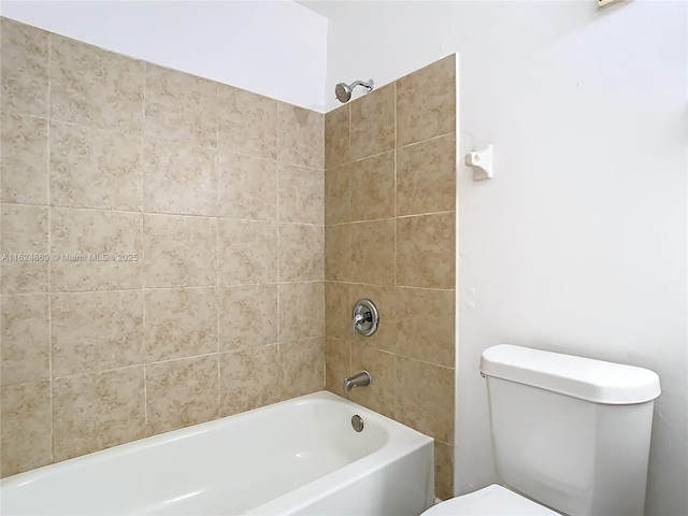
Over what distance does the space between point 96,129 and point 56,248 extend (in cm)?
45

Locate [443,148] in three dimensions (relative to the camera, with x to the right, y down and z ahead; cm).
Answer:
(37, -41, 143)

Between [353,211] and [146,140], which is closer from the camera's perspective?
[146,140]

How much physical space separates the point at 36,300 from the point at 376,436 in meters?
1.36

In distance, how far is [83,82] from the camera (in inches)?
53.6

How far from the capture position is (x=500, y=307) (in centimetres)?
129

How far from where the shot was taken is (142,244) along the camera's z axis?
1479 mm

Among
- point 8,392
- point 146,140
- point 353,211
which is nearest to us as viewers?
point 8,392

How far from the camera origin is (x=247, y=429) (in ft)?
5.57

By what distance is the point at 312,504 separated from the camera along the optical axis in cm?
110

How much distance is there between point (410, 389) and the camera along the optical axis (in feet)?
5.12

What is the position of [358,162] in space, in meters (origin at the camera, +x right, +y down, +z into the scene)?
(0.07, -0.44, 1.79)

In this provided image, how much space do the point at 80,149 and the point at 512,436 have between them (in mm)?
1672

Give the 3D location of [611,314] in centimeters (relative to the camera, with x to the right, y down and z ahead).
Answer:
(73, 15, 105)

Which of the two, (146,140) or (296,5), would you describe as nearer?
(146,140)

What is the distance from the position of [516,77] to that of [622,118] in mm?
359

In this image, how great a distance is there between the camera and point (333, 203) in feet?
6.37

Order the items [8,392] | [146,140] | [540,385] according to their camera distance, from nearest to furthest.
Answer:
[540,385] → [8,392] → [146,140]

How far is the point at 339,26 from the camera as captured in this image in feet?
6.30

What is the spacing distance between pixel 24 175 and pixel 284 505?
1.32m

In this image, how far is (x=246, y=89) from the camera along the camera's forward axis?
1.73 metres

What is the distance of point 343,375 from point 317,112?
1.34 m

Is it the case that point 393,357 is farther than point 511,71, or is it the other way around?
point 393,357
